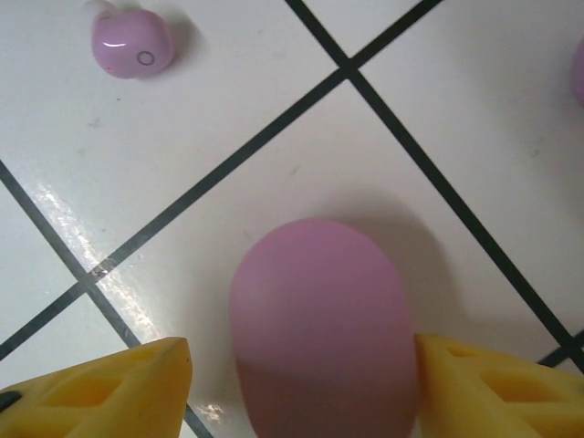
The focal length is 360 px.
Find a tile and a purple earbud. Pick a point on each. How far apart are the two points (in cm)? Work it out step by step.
Tile: pixel (473, 79), depth ≈ 9.9 cm
Purple earbud: pixel (132, 46), depth ≈ 9.3 cm
Offset in the image plane ≈ 9.2 cm
Depth offset = 9.9 − 9.3 = 0.6 cm
Straight-line distance = √(offset in the image plane² + depth offset²) = √(9.2² + 0.6²) = 9.2 cm
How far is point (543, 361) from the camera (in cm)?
10.0
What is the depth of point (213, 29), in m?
0.10
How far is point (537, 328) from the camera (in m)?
0.10
